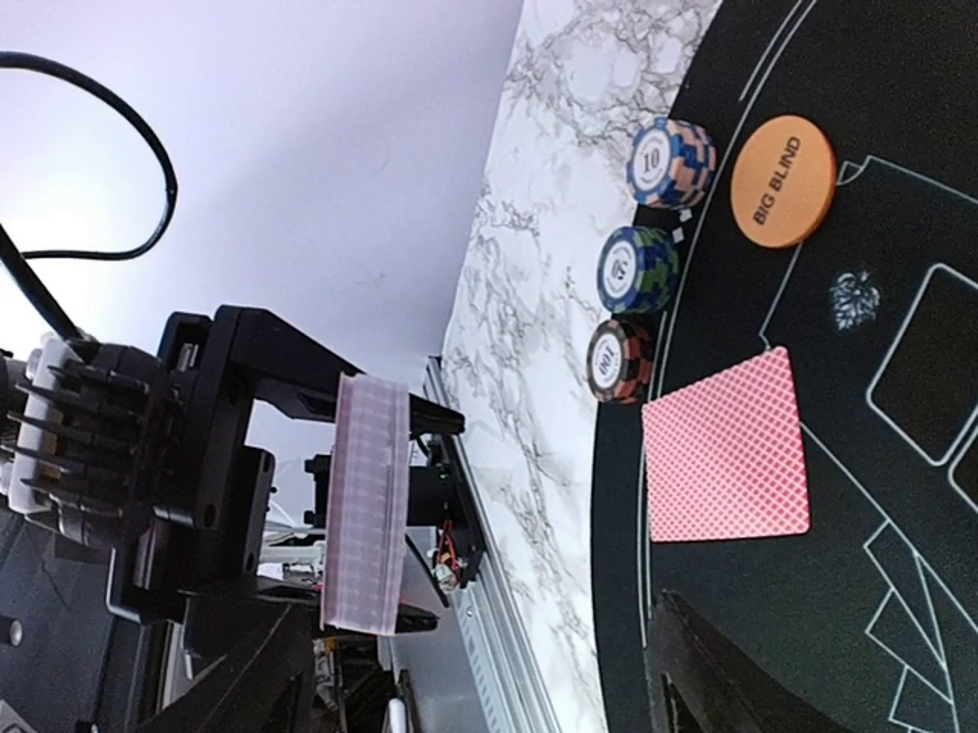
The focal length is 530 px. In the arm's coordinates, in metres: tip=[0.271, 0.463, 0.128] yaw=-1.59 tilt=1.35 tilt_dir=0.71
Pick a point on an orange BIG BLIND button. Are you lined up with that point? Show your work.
Orange BIG BLIND button: at (783, 184)
Spot straight below the gripper: (831, 570)
Gap right in the picture ≈ 0.018 m, ignoring height (the point only appears left of the landing spot because of the viewpoint)
Gap up in the picture ≈ 0.128 m
Picture right, in the arm's axes = (cos(yaw), sin(yaw)) = (cos(-1.59), sin(-1.59)) = (-0.019, -1.000)
Picture up, in the arm's axes = (-sin(yaw), cos(yaw)) = (1.000, -0.019)
Move = gap right × picture right + gap up × picture up = 0.018 × (-0.019, -1.000) + 0.128 × (1.000, -0.019) = (0.128, -0.020) m
Target = tip + move = (0.271, 0.463) + (0.128, -0.020) = (0.399, 0.443) m
Length of the move = √(0.128² + (-0.020)²) = 0.130 m
Lined up (within 0.02 m)? 0.130 ≥ 0.02, so no
